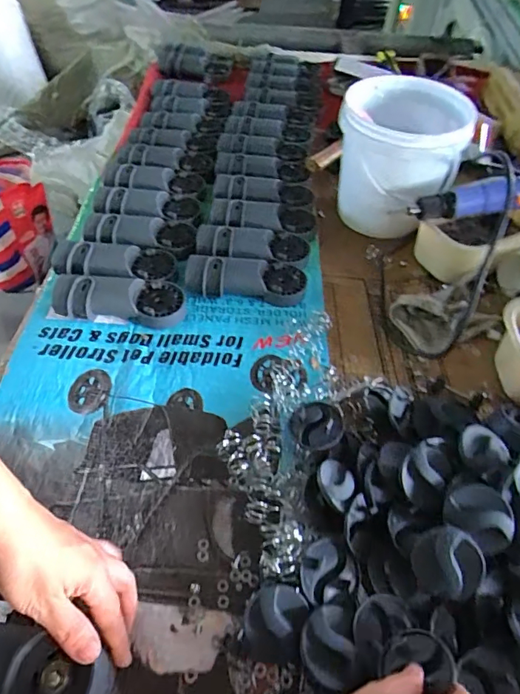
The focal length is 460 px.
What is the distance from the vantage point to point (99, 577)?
1.097 feet

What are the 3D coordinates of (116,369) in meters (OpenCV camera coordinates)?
(-0.174, 0.027, 0.556)

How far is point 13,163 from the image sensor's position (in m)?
1.52

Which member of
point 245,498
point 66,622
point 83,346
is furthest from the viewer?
point 83,346

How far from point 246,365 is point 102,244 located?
0.892 ft

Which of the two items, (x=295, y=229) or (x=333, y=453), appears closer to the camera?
(x=333, y=453)

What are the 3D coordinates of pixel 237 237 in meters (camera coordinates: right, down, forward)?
(-0.033, -0.158, 0.659)

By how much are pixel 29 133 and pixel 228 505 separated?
139.0cm

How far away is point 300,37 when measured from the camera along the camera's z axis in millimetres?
1241

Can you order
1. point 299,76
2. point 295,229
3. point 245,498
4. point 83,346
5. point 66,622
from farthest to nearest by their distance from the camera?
point 299,76 → point 295,229 → point 83,346 → point 245,498 → point 66,622

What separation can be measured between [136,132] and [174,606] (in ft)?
2.50

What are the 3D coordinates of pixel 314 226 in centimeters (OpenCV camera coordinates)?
(8.4, -18.6, 70.9)

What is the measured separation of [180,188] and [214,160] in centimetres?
10.8

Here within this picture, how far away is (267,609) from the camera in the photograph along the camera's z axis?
0.38 m

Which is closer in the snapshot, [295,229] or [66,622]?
[66,622]

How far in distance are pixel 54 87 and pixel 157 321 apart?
1.40 metres

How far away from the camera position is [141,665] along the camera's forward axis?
0.37 meters

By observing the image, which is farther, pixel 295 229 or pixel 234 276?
pixel 295 229

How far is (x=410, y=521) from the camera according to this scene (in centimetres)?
42.7

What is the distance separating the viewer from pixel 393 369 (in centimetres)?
57.8

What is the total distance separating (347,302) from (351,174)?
0.610 ft

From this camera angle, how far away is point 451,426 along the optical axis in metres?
0.48

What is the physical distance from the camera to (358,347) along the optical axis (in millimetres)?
597
